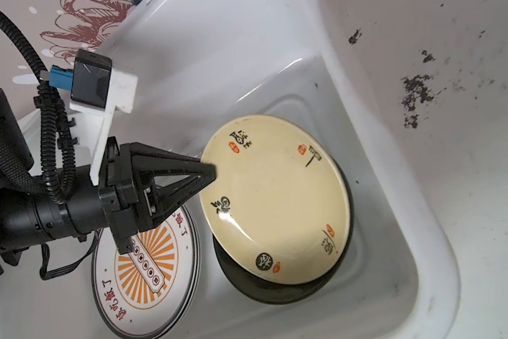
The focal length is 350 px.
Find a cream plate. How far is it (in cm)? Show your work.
Location: (276, 206)
Opposite edges: (221, 127), (327, 271)
Apparent span = √((327 - 221)² + (271 - 127)²) = 179 px
True span ≈ 15.2 cm
Distance from the camera = focal length · true span / apparent span = 350 · 15.2 / 179 = 29.7 cm
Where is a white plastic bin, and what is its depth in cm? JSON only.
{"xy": [231, 45], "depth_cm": 34.6}
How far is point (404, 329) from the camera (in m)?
0.160
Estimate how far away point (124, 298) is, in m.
0.445
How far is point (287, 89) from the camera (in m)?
0.380
